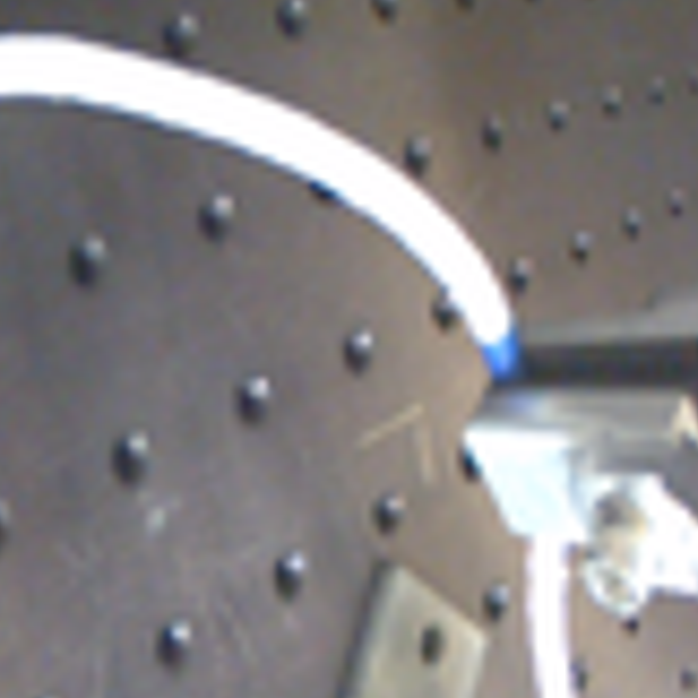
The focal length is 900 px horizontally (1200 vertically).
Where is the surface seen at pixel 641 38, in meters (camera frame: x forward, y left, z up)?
(0.248, -0.085, 0.068)

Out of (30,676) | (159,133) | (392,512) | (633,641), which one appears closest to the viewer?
(30,676)

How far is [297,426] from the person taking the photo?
16.5 centimetres

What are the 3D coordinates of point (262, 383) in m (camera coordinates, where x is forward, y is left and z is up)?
(0.161, 0.015, -0.005)

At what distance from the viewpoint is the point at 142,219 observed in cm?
14.8

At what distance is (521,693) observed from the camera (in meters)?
0.199

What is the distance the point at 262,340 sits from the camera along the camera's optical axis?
161 millimetres

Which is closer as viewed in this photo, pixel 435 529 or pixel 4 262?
pixel 4 262

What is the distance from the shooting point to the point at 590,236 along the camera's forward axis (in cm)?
22.4

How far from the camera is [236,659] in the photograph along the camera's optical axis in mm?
154

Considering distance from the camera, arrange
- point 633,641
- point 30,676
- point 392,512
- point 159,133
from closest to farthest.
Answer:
point 30,676
point 159,133
point 392,512
point 633,641

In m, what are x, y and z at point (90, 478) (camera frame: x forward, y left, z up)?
(0.139, 0.041, -0.015)

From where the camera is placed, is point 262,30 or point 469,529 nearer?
point 262,30

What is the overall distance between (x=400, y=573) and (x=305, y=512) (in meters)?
0.023

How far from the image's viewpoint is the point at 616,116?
236 mm

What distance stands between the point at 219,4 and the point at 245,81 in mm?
12

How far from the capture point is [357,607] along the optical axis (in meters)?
0.171

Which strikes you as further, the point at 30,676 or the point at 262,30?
the point at 262,30

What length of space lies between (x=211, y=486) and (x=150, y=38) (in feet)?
0.194

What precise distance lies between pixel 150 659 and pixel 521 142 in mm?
124

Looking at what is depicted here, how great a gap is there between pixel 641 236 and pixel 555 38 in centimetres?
4.9

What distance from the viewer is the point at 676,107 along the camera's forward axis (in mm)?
257

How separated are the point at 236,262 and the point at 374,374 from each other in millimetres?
34
